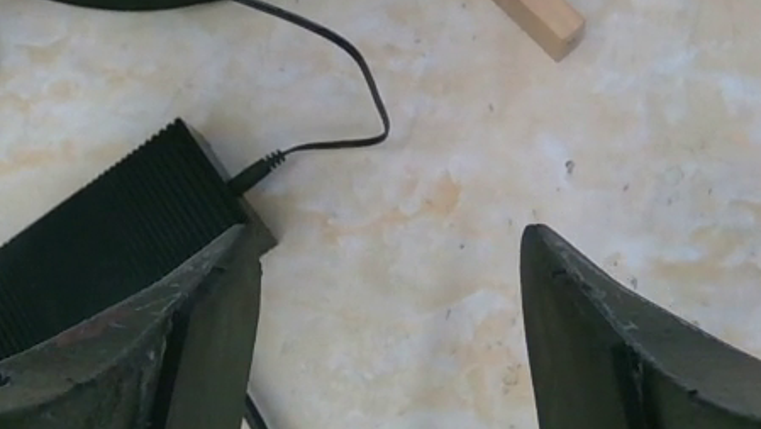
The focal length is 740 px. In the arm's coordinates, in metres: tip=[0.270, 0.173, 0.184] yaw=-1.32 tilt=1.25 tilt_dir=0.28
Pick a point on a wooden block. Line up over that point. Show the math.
Wooden block: at (546, 19)
Spot straight below the gripper: (438, 336)
Offset right in the picture ≈ 0.051 m
Offset up in the picture ≈ 0.131 m
Picture right, in the arm's axes = (cos(yaw), sin(yaw)) = (cos(-1.32), sin(-1.32)) = (0.248, -0.969)
Picture up, in the arm's axes = (-sin(yaw), cos(yaw)) = (0.969, 0.248)
Move = offset right × picture right + offset up × picture up = 0.051 × (0.248, -0.969) + 0.131 × (0.969, 0.248) = (0.140, -0.017) m
Goal = tip + move = (0.270, 0.173) + (0.140, -0.017) = (0.410, 0.156) m
Distance to move = √(0.140² + (-0.017)²) = 0.141 m
Lined up before the move (within 0.02 m)? 0.141 ≥ 0.02, so no
